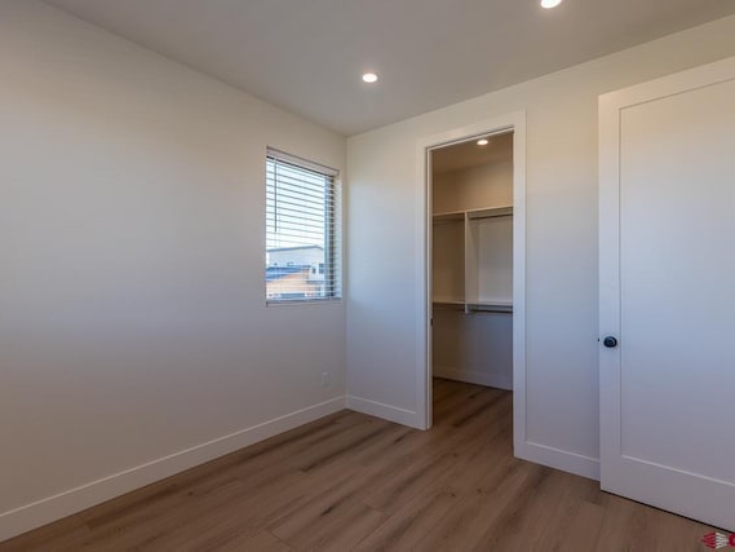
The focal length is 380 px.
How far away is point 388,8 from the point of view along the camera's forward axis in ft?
6.71

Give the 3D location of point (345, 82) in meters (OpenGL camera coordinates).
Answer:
(-0.16, 1.42, -2.80)

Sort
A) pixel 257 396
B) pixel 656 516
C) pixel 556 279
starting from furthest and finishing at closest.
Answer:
pixel 257 396 → pixel 556 279 → pixel 656 516

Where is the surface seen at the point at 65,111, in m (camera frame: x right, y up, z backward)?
(-1.66, 0.90, -2.17)

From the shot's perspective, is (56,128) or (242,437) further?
(242,437)

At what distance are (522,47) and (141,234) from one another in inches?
105

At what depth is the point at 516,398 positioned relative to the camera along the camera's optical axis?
2763 mm

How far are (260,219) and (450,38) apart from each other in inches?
74.8

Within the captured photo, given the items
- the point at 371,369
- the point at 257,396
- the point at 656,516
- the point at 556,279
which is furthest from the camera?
the point at 371,369

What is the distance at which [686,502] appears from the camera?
1974mm

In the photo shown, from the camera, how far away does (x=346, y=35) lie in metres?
2.28

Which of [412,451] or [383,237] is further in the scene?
[383,237]

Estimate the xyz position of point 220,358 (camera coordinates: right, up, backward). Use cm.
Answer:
(-109, -61, -287)

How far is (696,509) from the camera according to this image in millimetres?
1945

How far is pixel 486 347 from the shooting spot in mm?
4693

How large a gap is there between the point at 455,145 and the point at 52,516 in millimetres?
3559

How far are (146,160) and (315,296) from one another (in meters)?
1.75

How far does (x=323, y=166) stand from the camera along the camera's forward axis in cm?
369

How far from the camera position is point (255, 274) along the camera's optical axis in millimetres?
3119

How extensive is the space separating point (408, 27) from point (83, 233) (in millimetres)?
2202

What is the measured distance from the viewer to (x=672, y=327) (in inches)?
80.0

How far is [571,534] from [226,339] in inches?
97.4

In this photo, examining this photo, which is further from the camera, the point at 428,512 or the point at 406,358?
the point at 406,358
